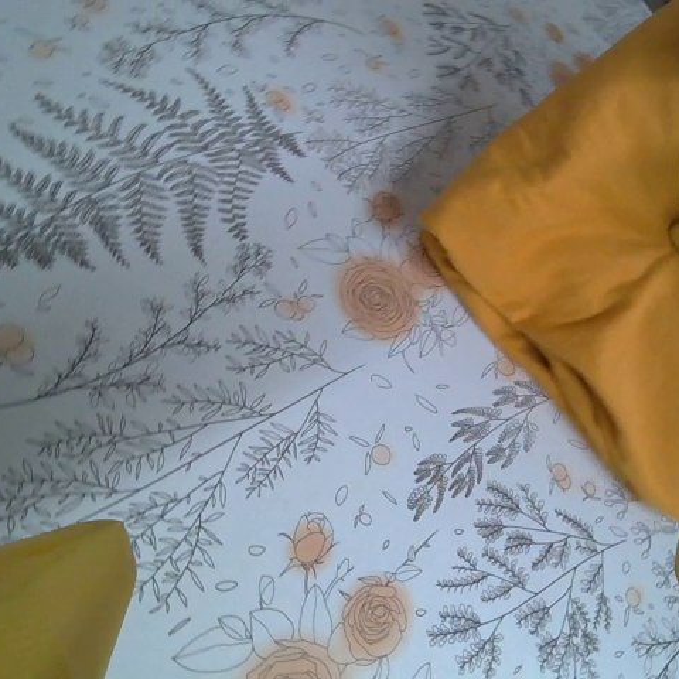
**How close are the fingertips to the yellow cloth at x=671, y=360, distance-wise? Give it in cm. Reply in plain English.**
The yellow cloth at x=671, y=360 lies roughly 24.0 centimeters from the fingertips.

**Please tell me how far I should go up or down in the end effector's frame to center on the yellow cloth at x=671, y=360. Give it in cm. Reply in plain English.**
In the gripper's own frame, the vertical correction needed to align with the yellow cloth at x=671, y=360 is 6.2 centimeters down.

